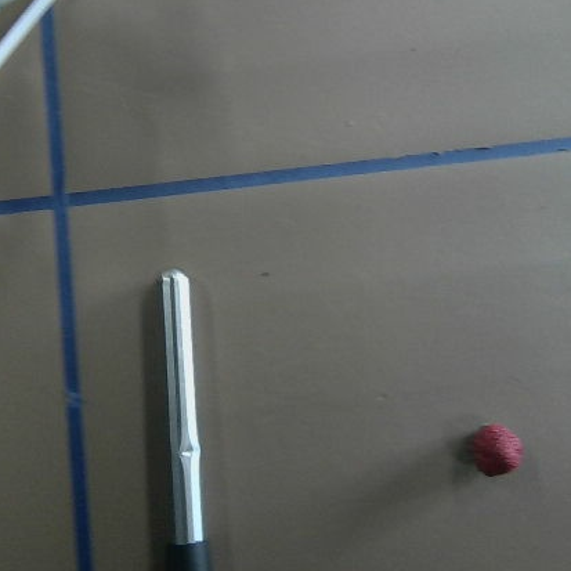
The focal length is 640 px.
Before I do anything, I need to know how wide the red strawberry is. [millimetres] A rough figure will do.
About 31 millimetres, judging by the image.
